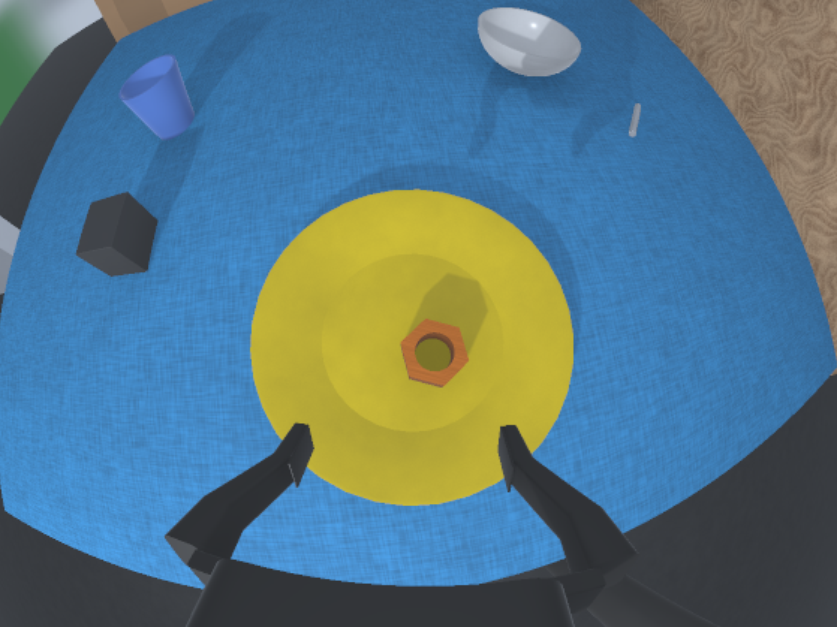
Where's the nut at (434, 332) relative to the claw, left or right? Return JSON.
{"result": "right"}
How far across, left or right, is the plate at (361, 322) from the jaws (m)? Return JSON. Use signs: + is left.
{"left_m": 0.037}
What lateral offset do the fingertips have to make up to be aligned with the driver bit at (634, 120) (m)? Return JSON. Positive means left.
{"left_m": -0.253}
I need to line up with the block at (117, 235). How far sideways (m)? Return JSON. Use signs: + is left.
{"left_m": 0.242}
